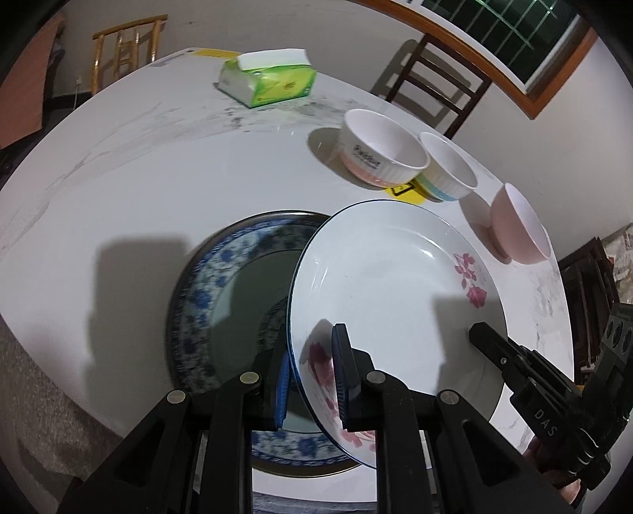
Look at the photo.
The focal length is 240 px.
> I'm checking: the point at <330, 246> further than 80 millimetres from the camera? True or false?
true
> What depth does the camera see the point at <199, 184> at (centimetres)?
22.0 centimetres
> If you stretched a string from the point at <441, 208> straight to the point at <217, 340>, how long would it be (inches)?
13.7 inches
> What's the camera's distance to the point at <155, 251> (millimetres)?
177 millimetres
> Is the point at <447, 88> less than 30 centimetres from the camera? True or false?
false
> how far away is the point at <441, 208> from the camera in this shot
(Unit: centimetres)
33.2 centimetres
